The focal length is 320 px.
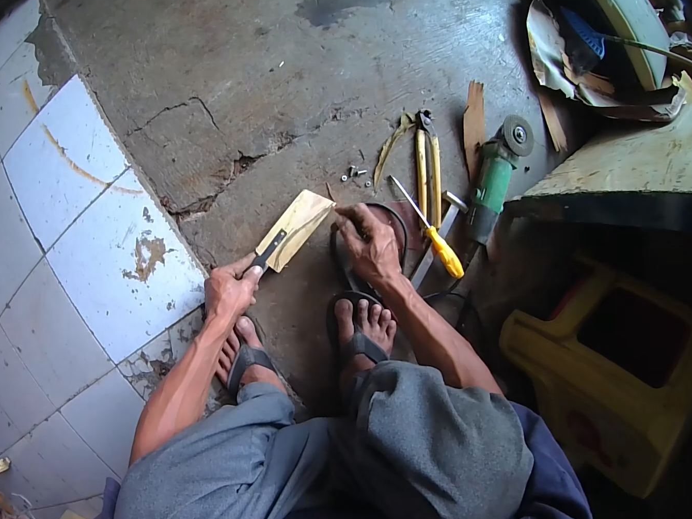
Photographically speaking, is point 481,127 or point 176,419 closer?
point 176,419

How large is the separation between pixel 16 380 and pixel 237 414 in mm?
738

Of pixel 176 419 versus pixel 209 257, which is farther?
pixel 209 257

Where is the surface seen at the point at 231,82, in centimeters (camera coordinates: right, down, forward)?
(-19.2, -32.9, 48.7)

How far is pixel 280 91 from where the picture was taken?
50.6cm

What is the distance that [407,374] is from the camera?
0.285 m

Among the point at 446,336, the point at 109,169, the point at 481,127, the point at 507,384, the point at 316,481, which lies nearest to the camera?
the point at 316,481

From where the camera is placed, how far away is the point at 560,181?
0.483 m

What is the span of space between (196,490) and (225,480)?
38mm

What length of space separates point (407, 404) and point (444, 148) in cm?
48.4

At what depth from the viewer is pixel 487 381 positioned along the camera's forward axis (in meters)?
0.370

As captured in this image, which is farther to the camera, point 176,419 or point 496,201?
point 496,201

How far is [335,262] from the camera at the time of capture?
57.1 cm

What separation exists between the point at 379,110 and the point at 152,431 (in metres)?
0.626

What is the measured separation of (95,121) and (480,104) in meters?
0.762

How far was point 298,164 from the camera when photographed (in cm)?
53.2

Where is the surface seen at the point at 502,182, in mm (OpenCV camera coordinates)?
(300, -146, 536)

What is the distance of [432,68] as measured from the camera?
54.4cm

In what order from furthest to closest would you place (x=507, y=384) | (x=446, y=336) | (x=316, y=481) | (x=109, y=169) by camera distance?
(x=507, y=384) → (x=109, y=169) → (x=446, y=336) → (x=316, y=481)

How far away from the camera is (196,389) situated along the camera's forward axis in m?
0.367

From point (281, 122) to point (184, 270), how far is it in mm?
320

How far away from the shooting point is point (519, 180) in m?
0.610

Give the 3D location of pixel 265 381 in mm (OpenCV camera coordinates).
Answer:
(-136, 215, 517)
